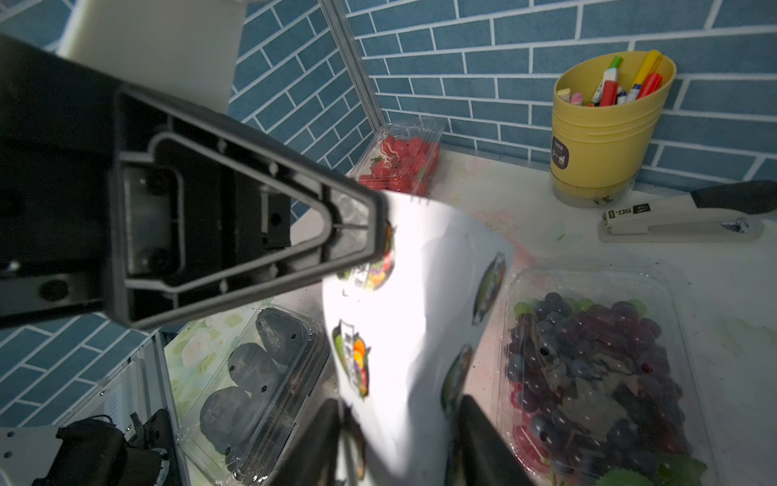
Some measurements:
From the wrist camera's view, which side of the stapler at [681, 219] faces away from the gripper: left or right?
right
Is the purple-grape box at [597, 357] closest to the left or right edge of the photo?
right
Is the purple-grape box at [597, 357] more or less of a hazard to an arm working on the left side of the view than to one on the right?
less
